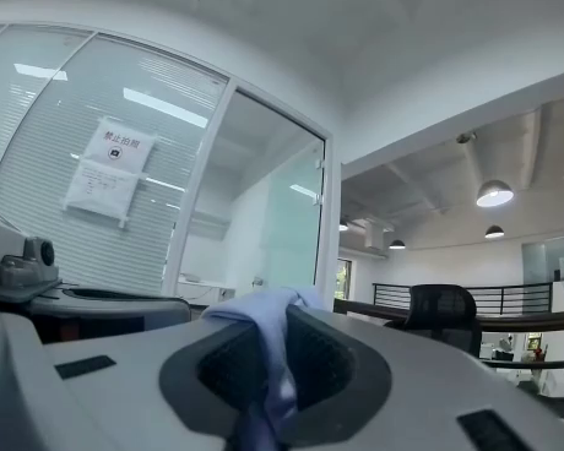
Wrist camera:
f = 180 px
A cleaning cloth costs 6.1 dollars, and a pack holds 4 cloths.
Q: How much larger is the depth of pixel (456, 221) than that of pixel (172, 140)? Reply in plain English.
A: 368 centimetres farther.
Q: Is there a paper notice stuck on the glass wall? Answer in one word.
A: Yes
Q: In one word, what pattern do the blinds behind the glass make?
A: Stripes
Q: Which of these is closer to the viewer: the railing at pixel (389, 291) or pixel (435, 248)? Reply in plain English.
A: That would be pixel (435, 248).
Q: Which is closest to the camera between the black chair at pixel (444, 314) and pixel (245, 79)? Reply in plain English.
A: Pretty sure it's the black chair at pixel (444, 314).
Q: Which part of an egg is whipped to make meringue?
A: The egg white
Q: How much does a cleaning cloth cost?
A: A cleaning cloth costs 6.1 dollars.
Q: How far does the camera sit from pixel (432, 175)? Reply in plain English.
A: 358 centimetres, roughly.
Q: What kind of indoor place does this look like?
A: An office
